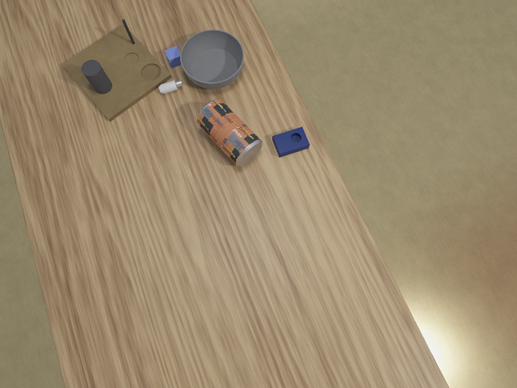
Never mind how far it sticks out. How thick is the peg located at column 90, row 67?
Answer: around 4 cm
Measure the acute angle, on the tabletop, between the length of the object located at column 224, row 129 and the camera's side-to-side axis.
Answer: around 48°
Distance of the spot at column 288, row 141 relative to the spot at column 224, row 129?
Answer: around 13 cm
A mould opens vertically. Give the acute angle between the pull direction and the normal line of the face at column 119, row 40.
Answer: around 0°
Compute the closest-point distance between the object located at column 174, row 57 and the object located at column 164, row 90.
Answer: around 4 cm
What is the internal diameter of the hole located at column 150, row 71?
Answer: around 4 cm
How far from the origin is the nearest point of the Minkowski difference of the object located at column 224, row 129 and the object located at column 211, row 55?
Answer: around 4 cm
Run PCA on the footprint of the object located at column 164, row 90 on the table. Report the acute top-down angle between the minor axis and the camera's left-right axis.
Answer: around 68°
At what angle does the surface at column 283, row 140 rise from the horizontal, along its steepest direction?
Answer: around 0°
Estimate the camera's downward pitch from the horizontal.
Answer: around 73°
